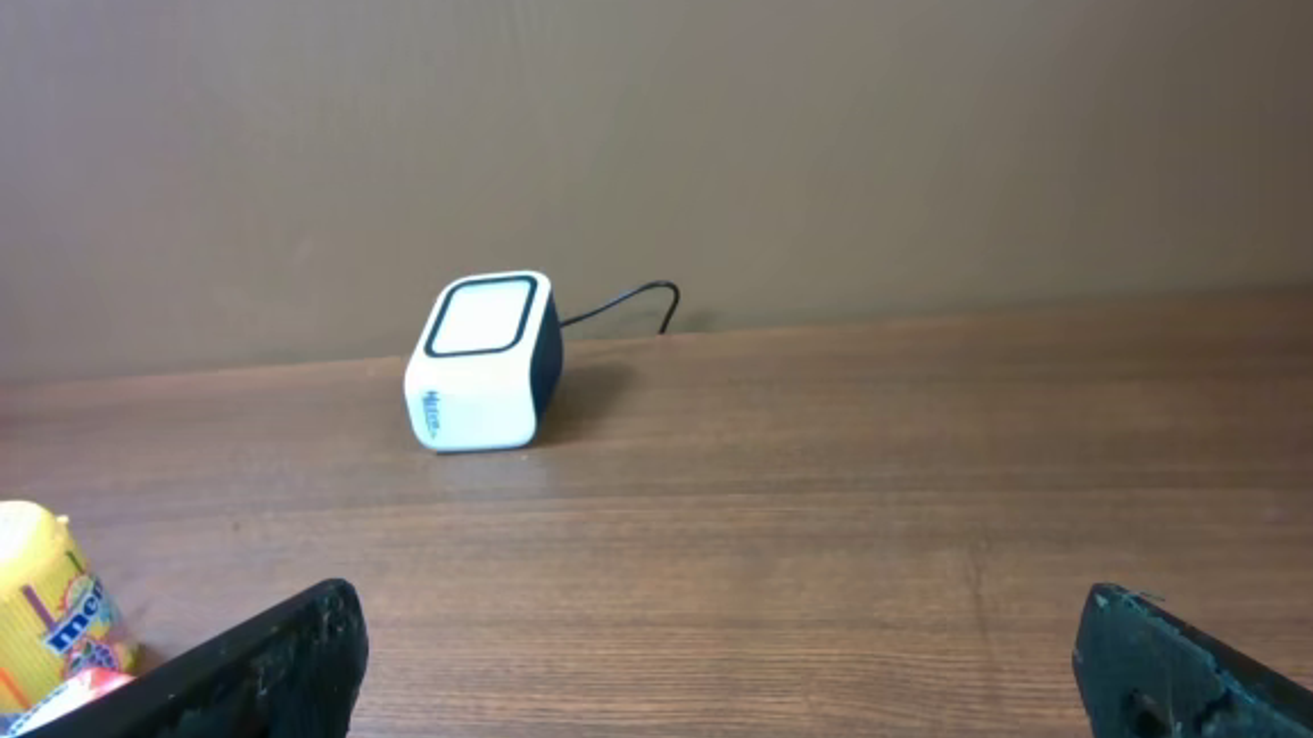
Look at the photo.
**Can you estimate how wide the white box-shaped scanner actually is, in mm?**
103 mm

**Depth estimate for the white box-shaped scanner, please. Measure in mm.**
488 mm

